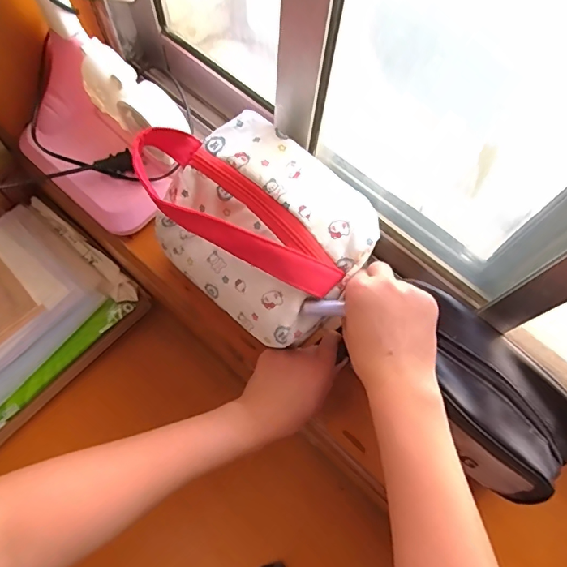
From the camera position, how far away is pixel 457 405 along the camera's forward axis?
383 mm

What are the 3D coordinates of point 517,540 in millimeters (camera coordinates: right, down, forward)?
(236, 260, 467)

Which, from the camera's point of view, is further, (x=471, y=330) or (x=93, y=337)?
(x=93, y=337)

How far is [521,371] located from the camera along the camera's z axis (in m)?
0.40

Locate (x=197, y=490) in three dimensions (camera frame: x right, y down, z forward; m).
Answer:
(-0.109, 0.262, 0.576)

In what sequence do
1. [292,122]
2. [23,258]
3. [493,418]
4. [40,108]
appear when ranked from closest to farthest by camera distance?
[493,418] → [292,122] → [40,108] → [23,258]

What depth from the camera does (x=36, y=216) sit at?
650mm

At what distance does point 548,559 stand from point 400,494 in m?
0.26

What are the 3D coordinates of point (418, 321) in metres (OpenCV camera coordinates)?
(0.109, 0.031, 0.373)

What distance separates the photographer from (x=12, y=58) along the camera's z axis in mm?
540

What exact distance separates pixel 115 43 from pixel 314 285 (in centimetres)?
43.1

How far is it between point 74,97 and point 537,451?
605mm

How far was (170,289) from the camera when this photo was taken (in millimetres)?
551

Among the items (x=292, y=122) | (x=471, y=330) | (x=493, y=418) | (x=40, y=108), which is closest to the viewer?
(x=493, y=418)

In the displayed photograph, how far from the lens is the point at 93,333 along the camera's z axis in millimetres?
586

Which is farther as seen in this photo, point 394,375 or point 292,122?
point 292,122

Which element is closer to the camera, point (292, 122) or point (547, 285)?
point (547, 285)

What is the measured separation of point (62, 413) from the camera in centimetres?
59.2

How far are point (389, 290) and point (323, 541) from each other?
36.0cm

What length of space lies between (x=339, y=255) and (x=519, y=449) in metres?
0.21

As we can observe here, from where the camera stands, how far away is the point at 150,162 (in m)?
0.53

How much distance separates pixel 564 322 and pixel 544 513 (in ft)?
1.36

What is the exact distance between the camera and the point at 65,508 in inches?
12.79
